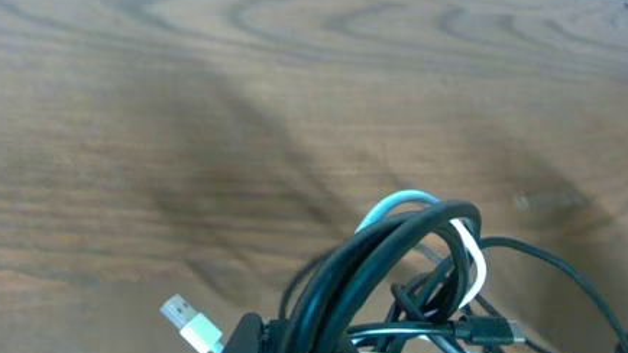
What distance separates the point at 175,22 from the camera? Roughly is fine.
About 415 millimetres
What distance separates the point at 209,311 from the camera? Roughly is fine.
About 323 millimetres
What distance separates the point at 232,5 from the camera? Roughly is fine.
About 445 millimetres
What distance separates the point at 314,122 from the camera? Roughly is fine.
About 419 millimetres
